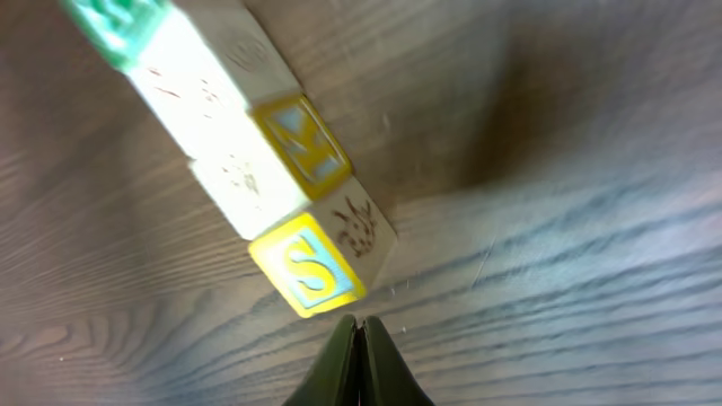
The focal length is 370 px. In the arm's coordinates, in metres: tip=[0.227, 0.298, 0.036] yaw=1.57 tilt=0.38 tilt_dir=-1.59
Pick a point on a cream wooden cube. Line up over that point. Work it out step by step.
Cream wooden cube: at (322, 254)
Going straight down, the gripper lands at: (402, 252)
Error right in the picture ≈ -0.015 m
Error up in the picture ≈ 0.016 m
Picture right, in the arm's axes = (cos(yaw), sin(yaw)) = (cos(1.57), sin(1.57)) = (0.001, 1.000)
Picture up, in the arm's axes = (-sin(yaw), cos(yaw)) = (-1.000, 0.001)
Move = error right × picture right + error up × picture up = -0.015 × (0.001, 1.000) + 0.016 × (-1.000, 0.001) = (-0.016, -0.015) m
New position = tip + move = (0.227, 0.298) + (-0.016, -0.015) = (0.211, 0.283) m
Length of the move = √((-0.016)² + (-0.015)²) = 0.022 m
Lined up before moving (within 0.02 m)? 0.022 ≥ 0.02, so no
